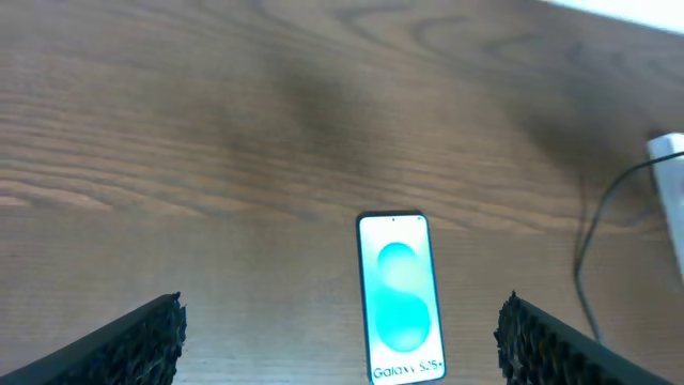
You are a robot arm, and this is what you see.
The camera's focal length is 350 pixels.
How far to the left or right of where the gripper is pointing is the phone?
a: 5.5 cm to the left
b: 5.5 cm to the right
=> b
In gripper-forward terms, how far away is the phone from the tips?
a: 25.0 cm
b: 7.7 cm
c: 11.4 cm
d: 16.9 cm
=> d
